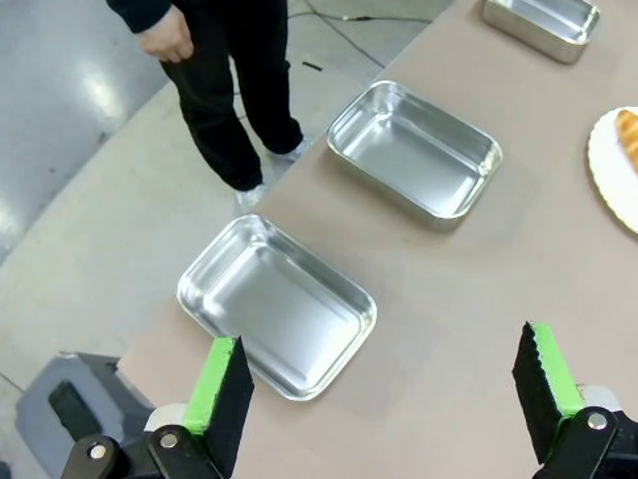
Please determine how far apart pixel x=356, y=75 and pixel x=148, y=191 are. (in feet) Digits only.
3.0

pixel x=579, y=28 further from lens than pixel x=356, y=75
Yes or no?
No

I'm trying to figure out if pixel x=467, y=133 or pixel x=326, y=13 is closer to the camera. Which?
pixel x=467, y=133

What depth does the camera see pixel x=148, y=191 at? (in feet) Digits only.
5.5

Can you tell how far pixel x=425, y=13 is from the camera? (in feet) Digits only.
6.2

